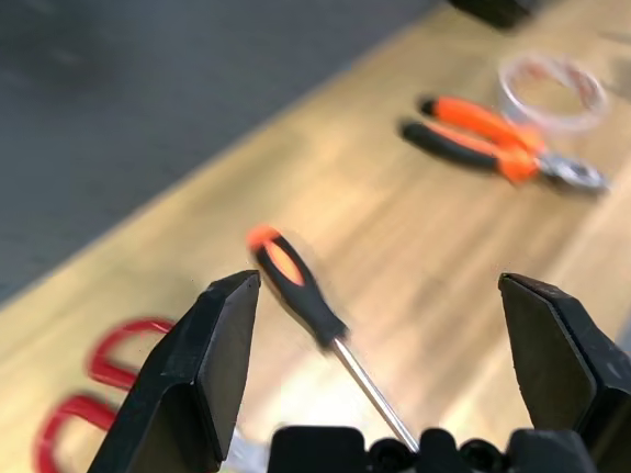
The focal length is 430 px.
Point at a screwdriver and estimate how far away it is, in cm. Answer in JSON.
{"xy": [296, 288], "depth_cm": 25.4}
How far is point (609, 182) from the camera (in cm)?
32.2
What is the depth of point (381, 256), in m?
0.286
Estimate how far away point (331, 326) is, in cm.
24.8
